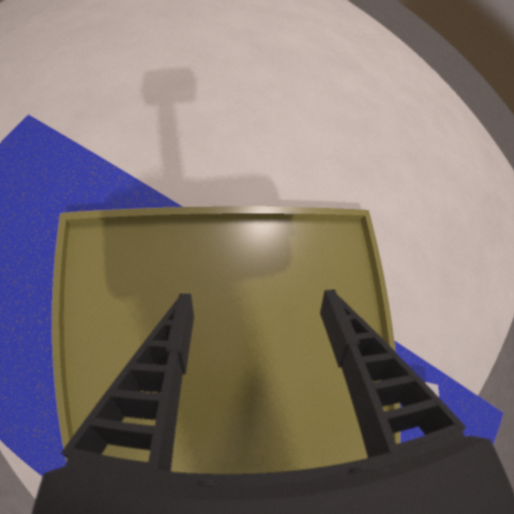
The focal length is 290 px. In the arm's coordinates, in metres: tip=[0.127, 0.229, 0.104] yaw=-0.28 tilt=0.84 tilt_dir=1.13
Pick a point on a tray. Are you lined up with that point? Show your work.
Tray: at (243, 326)
Going straight down, the gripper lands at: (235, 316)
Gap right in the image ~ 0.005 m
Gap up in the image ~ -0.007 m
Image right, in the arm's axes = (cos(yaw), sin(yaw)) = (cos(-0.28), sin(-0.28)) = (0.961, -0.276)
Image up, in the arm's axes = (-sin(yaw), cos(yaw)) = (0.276, 0.961)
Move = gap right * image right + gap up * image up = 0.005 * (0.961, -0.276) + (-0.007) * (0.276, 0.961) = (0.003, -0.008) m
New position = tip + move = (0.127, 0.229) + (0.003, -0.008) = (0.130, 0.221) m
Distance to move = sqrt(0.003**2 + (-0.008)**2) = 0.009 m
Lined up (within 0.02 m)? 0.009 < 0.02, so yes
